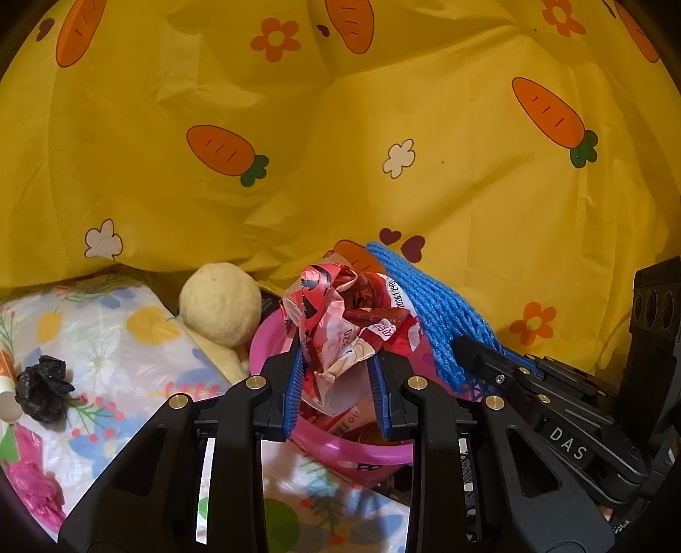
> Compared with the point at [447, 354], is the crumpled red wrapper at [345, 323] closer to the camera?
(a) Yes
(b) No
a
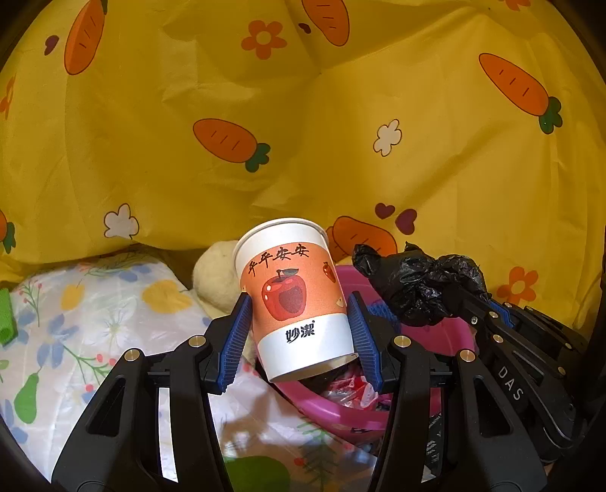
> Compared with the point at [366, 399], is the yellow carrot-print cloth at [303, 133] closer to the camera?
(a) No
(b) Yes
a
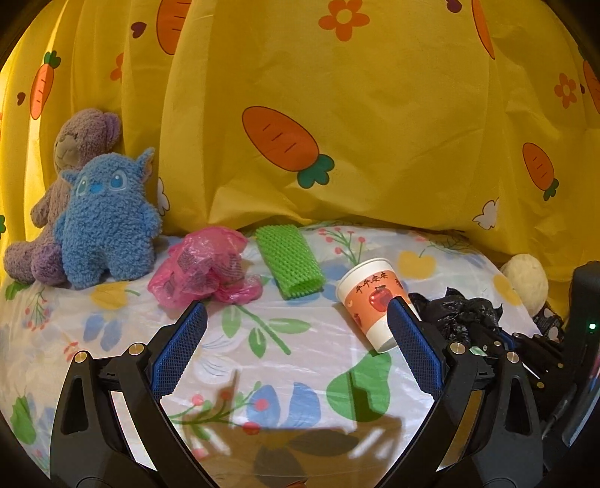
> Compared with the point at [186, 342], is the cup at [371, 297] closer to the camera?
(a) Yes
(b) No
b
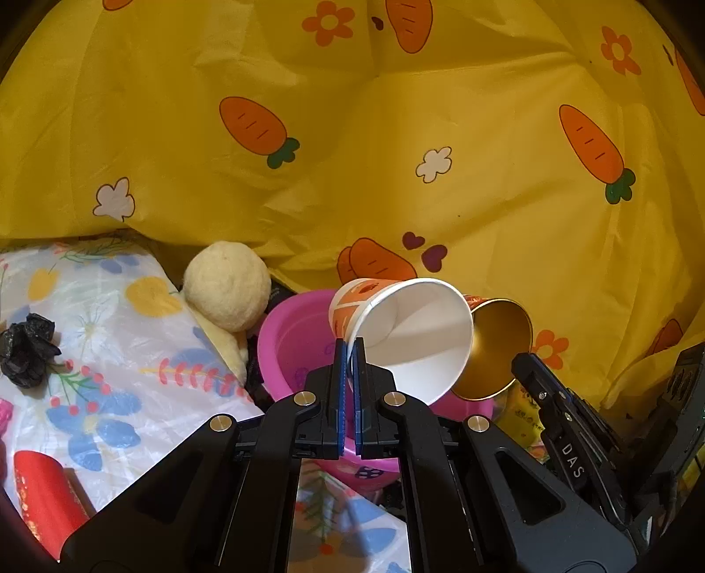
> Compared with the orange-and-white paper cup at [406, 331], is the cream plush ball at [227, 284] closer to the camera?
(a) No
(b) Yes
a
